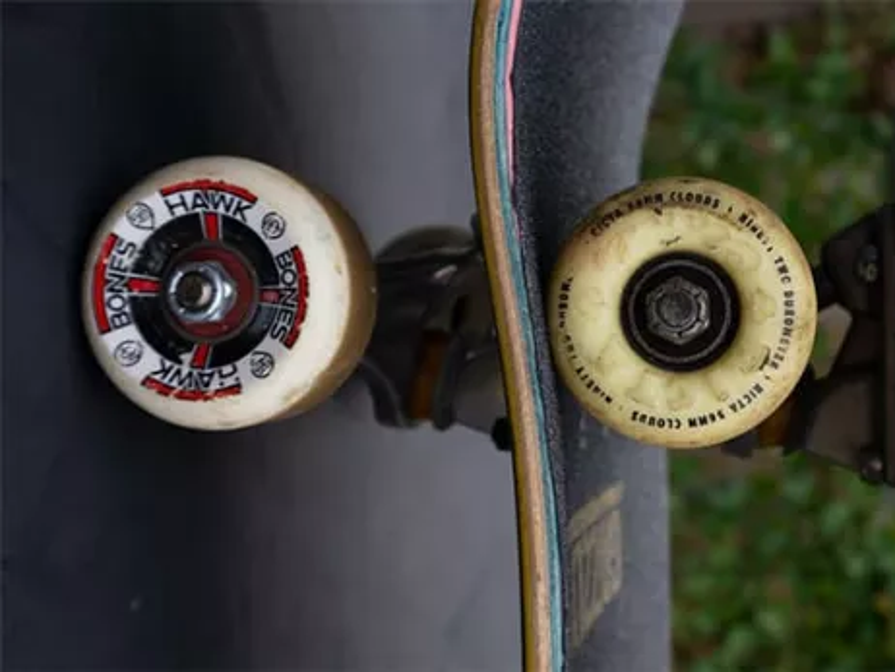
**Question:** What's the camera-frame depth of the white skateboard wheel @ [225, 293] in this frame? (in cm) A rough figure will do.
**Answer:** 38 centimeters.

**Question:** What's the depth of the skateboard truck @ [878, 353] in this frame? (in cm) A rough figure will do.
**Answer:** 41 centimeters.

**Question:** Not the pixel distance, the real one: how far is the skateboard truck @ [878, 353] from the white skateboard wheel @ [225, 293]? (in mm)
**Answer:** 140 millimeters.

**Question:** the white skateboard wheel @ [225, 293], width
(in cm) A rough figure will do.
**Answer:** 6 centimeters.

